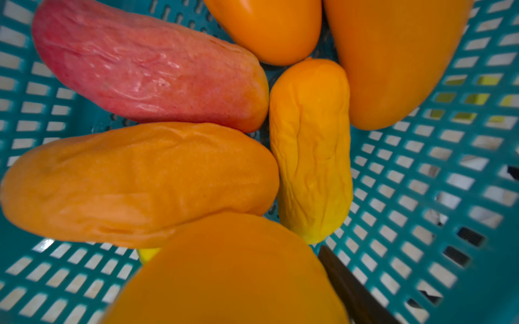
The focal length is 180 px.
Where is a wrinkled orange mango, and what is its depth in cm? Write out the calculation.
Pixel: (310, 90)
Edges: (308, 58), (313, 243)
Size in pixels = sqrt((313 - 308)^2 + (243 - 58)^2) = 185 px
Actual size: about 10.1 cm
Distance from the camera = focal length * actual size / size in pixels = 180 * 10.1 / 185 = 9.8 cm
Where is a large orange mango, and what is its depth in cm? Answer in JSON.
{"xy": [112, 187], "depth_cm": 7.3}
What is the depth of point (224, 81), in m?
0.090
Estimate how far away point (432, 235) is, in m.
0.097
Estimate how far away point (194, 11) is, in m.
0.119
